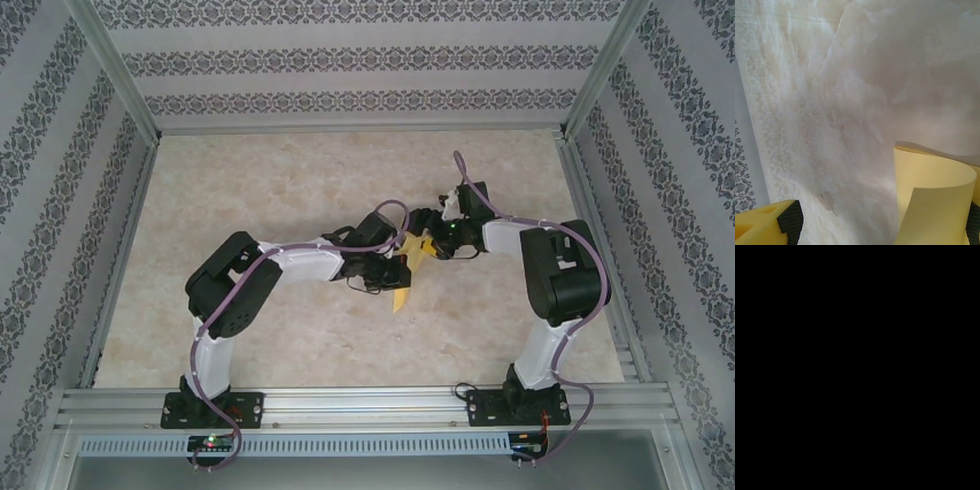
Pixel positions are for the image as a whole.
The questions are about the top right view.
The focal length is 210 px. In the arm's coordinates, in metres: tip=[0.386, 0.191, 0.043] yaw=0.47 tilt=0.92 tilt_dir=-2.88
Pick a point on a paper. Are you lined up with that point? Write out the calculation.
Paper: at (936, 198)
Going straight down, the gripper lands at: (923, 190)
Gap right in the image: about 0.019 m
Gap up in the image: about 0.012 m (as if seen from straight overhead; perspective puts the point's pixel below the landing spot)
Image right, in the arm's axes = (cos(yaw), sin(yaw)) = (cos(0.47), sin(0.47)) = (0.892, 0.453)
Image up, in the arm's axes = (-sin(yaw), cos(yaw)) = (-0.453, 0.892)
Move = gap right * image right + gap up * image up = 0.019 * (0.892, 0.453) + 0.012 * (-0.453, 0.892) = (0.012, 0.019) m
Goal = tip + move = (0.386, 0.191) + (0.012, 0.019) = (0.398, 0.210) m
Length of the move = sqrt(0.012^2 + 0.019^2) = 0.022 m
Lined up (within 0.02 m)? 0.022 >= 0.02, so no
